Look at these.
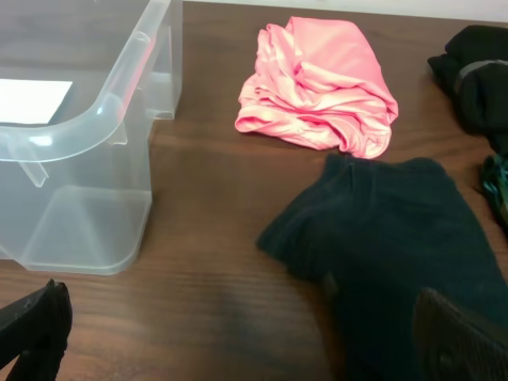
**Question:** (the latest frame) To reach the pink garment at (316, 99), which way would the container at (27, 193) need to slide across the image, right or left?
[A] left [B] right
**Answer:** [B] right

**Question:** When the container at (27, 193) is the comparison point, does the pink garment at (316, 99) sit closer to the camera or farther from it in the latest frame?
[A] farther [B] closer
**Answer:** [A] farther

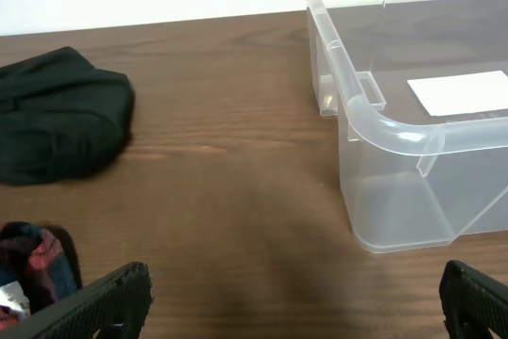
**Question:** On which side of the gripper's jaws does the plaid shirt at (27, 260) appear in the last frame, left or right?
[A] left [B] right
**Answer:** [A] left

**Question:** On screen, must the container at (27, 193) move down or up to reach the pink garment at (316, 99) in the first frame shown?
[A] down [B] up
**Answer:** [B] up

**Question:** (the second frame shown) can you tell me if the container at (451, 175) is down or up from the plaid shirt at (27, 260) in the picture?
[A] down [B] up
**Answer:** [B] up

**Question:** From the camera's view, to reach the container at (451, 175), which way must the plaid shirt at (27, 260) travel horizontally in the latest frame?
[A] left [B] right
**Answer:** [B] right

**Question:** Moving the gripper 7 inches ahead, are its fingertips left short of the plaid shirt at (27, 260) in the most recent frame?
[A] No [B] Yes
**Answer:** [A] No

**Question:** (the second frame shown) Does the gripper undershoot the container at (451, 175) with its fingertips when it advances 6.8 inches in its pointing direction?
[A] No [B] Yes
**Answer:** [A] No

